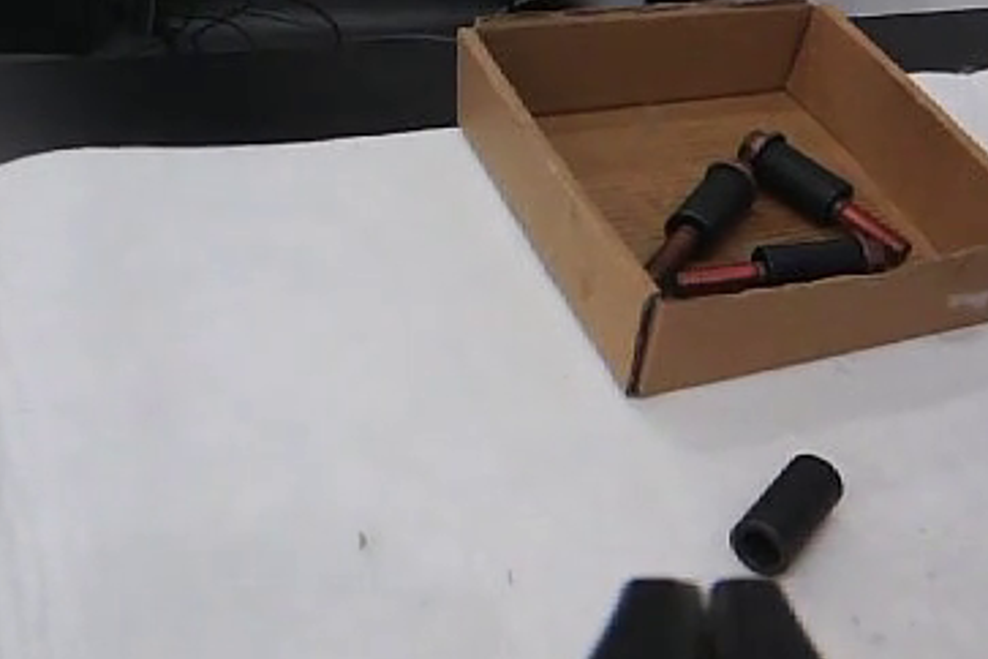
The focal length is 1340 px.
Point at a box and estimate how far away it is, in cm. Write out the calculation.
Pixel: (597, 115)
Edge pixels: (518, 218), (954, 123)
Size in pixels = √((954 − 518)² + (218 − 123)²) = 446 px
True size ≈ 16.0 cm
Distance from the camera = focal length × true size ÷ size in pixels = 1340 × 16.0 ÷ 446 = 48.1 cm
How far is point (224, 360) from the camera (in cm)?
38.2
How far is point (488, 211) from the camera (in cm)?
45.8
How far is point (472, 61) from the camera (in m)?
0.460
